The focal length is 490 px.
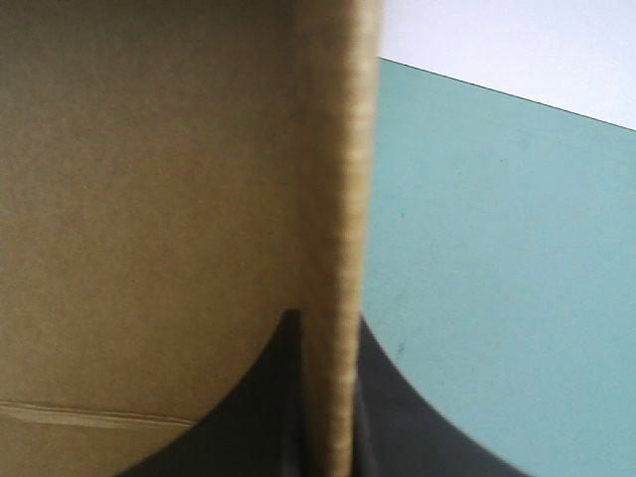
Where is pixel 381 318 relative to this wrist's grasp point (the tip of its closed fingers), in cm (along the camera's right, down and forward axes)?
(6.2, 6.9, 36.0)

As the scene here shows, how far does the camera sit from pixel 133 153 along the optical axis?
0.16 m

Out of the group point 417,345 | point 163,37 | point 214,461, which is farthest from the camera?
point 417,345

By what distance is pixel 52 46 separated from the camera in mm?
156

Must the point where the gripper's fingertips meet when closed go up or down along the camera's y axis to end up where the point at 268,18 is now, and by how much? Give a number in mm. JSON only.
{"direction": "up", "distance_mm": 92}

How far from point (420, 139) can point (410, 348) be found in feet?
0.82

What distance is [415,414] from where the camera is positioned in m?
0.08

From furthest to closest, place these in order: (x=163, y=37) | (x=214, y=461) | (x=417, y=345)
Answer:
(x=417, y=345) → (x=163, y=37) → (x=214, y=461)

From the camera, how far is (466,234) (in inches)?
20.86

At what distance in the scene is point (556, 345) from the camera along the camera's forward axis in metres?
0.47

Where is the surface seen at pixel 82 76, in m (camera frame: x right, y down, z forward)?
(-0.074, -0.044, 0.157)

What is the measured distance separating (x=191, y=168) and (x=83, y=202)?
0.04m

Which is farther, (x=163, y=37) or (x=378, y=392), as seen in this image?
(x=163, y=37)

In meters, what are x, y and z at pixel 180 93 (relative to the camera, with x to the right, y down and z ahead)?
(-0.043, -0.039, 0.156)

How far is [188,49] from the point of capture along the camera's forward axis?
15.3cm

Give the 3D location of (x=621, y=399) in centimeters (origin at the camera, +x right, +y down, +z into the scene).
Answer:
(27.8, 16.9, 45.2)

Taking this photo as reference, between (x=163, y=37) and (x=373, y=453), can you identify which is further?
(x=163, y=37)

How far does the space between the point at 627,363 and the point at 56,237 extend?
0.50 meters

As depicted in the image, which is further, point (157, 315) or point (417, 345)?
point (417, 345)

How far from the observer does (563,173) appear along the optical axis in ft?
1.87

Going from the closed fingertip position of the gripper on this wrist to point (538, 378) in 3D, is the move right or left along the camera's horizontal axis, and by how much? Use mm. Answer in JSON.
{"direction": "right", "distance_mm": 204}

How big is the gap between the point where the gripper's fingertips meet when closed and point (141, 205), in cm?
8.4

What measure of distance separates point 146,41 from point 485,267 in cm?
43.8

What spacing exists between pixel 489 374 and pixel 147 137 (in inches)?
16.06

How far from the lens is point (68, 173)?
0.17 meters

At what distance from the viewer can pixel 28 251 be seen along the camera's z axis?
17.6cm

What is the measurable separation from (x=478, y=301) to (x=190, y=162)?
0.40 metres
